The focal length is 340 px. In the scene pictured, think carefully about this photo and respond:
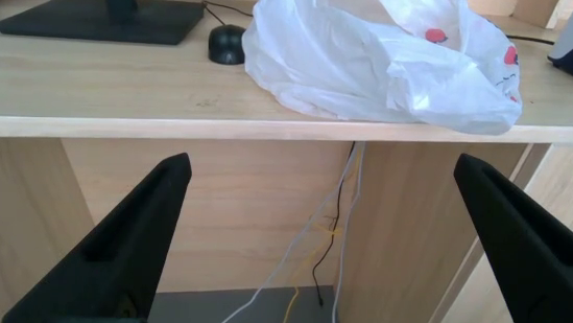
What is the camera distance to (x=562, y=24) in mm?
622

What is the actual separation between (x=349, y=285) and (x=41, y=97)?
0.836 meters

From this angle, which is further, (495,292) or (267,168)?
(267,168)

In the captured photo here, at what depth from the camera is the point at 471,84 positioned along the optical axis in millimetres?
217

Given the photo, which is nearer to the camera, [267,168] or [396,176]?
[396,176]

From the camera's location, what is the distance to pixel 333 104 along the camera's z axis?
28.9 cm

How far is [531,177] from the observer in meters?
0.359

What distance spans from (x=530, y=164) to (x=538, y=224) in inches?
13.06

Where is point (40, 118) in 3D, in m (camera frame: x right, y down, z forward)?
(-0.202, -0.035, 0.285)

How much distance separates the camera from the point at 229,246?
98.7 cm

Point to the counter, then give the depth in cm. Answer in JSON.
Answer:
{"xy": [175, 89], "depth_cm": 33.2}

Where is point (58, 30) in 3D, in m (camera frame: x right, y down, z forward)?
(-0.277, -0.159, 0.428)

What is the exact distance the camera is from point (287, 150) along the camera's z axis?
31.65 inches

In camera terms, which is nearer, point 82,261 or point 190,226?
point 82,261

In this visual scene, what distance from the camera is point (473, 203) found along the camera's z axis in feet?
0.385

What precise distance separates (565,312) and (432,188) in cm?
47.5

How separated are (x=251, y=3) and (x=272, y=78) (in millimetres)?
371

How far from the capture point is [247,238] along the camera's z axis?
973mm
